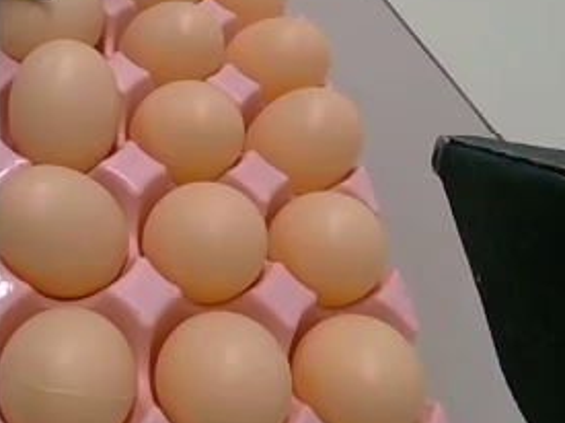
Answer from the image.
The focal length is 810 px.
Operator: How much further from the lens than the surface at (52, 187) is the surface at (385, 272)? [cm] Number only.
Robot: 5.0
Operator: How far does the loose eggs at (187, 226) lie from the point of view of this shot? [cm] Number only.
Robot: 25.7
Operator: The loose eggs at (187, 226) to the surface at (356, 74), how far? [cm] Number only.
Robot: 17.1
